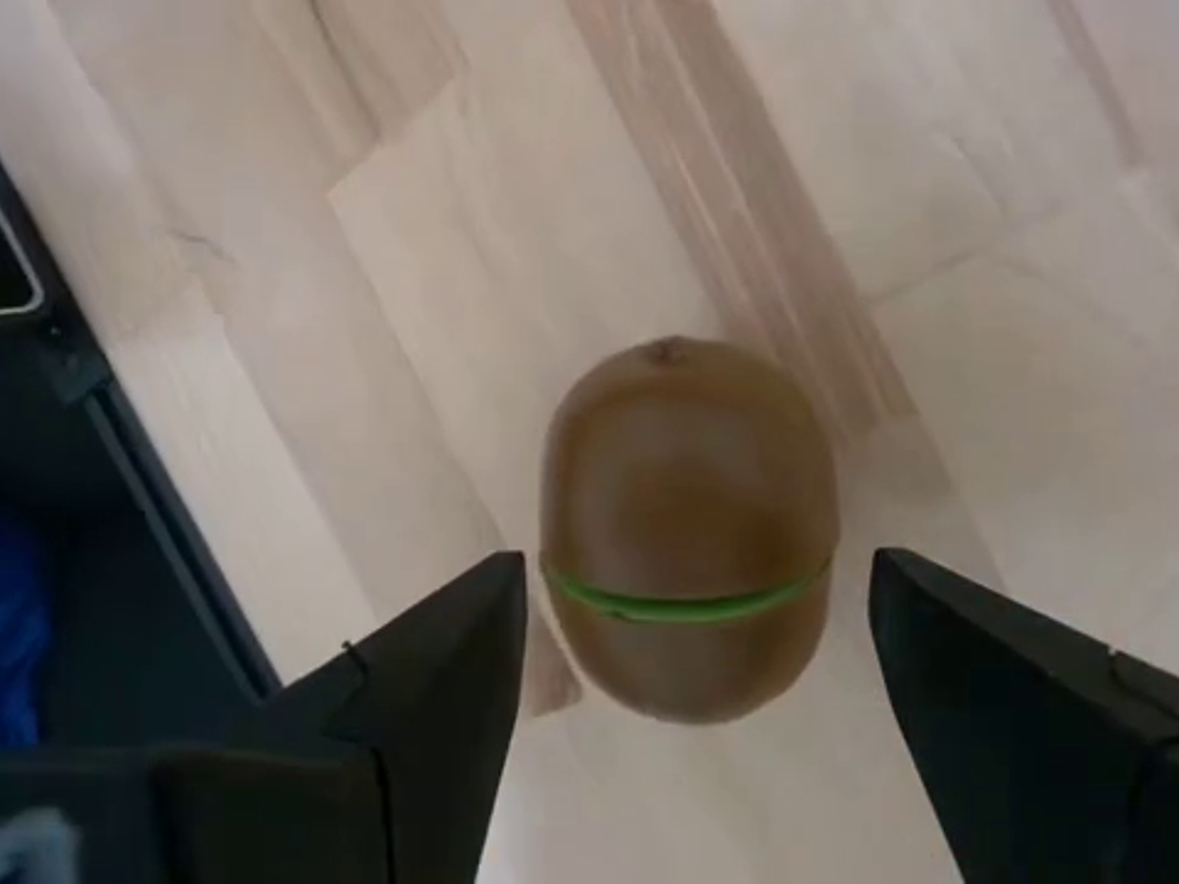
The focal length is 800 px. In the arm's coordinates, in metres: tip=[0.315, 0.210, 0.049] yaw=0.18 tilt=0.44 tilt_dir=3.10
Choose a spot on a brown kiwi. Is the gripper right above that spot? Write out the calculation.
Brown kiwi: pixel (691, 514)
Spot straight below the gripper: (711, 565)
Gap right in the image: about -0.004 m
Gap up in the image: about 0.007 m
Image right, in the arm's axes = (cos(yaw), sin(yaw)) = (cos(0.18), sin(0.18)) = (0.984, 0.179)
Image up, in the arm's axes = (-sin(yaw), cos(yaw)) = (-0.179, 0.984)
Move = gap right * image right + gap up * image up = -0.004 * (0.984, 0.179) + 0.007 * (-0.179, 0.984) = (-0.005, 0.006) m
Goal = tip + move = (0.315, 0.210) + (-0.005, 0.006) = (0.310, 0.216) m
Distance to move = sqrt((-0.005)^2 + 0.006^2) = 0.008 m
Lined up (within 0.02 m)? 0.008 < 0.02, so yes
